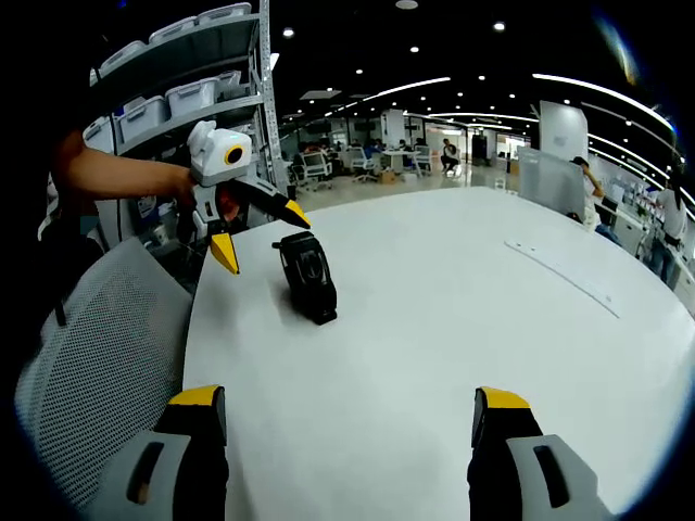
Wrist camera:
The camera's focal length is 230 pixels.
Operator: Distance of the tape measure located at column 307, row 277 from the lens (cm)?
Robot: 24.5 cm
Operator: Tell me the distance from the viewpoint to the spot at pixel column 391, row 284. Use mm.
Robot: 307 mm
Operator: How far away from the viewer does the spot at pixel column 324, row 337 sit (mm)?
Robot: 238 mm
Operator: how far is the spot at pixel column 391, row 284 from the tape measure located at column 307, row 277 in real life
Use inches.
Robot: 4.7 in
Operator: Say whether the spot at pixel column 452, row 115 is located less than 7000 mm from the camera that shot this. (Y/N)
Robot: Y
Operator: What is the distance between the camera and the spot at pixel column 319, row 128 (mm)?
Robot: 4982 mm
